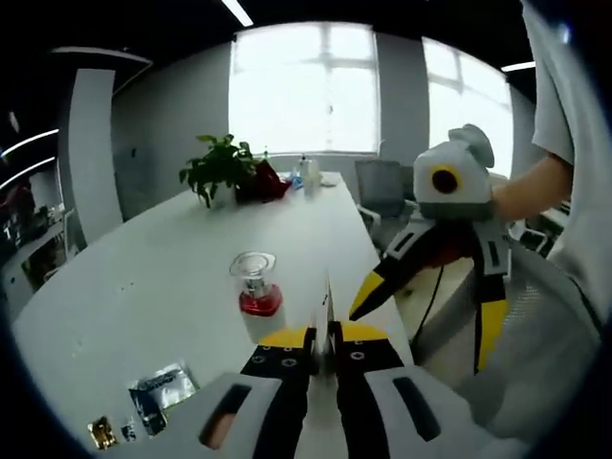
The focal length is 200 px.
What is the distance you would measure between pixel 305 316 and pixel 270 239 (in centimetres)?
30.7

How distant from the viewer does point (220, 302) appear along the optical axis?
0.337 metres

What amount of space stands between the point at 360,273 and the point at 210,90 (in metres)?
2.736

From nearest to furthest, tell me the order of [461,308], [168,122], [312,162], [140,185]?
1. [461,308]
2. [312,162]
3. [168,122]
4. [140,185]

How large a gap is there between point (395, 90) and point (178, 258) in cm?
255.6

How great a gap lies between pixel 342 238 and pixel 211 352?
1.461ft

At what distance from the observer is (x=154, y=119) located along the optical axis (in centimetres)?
196.5

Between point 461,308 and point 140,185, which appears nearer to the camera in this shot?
point 461,308

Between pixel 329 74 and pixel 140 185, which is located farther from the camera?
pixel 140 185

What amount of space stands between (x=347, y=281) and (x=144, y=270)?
1.719ft

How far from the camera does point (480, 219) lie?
5.33 inches

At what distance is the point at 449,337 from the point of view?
0.193 metres

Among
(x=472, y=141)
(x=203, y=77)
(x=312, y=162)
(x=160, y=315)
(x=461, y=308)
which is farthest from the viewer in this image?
(x=203, y=77)

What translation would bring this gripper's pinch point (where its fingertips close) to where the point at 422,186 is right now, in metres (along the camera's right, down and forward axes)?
(0.104, -0.089, 0.037)

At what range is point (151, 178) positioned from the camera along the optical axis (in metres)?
2.317

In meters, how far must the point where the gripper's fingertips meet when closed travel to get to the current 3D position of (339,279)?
0.293

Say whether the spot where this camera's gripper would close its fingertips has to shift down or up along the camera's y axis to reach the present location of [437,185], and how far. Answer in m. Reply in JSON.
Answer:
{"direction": "up", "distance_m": 0.088}

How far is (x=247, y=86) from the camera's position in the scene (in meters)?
1.932

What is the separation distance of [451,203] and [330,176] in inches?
59.06

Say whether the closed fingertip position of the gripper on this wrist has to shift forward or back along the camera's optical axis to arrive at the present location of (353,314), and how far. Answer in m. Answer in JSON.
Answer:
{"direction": "forward", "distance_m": 0.040}

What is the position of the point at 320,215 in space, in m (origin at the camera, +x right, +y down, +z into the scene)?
(0.040, -0.053, 0.755)

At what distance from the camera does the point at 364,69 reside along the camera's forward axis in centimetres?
177.8

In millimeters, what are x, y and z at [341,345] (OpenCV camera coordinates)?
(14, 50, 77)

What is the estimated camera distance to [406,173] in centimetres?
195.9

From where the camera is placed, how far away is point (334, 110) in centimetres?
202.8

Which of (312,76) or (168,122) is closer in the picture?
(312,76)

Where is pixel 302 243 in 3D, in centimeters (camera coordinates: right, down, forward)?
(-2.1, 3.7, 55.6)
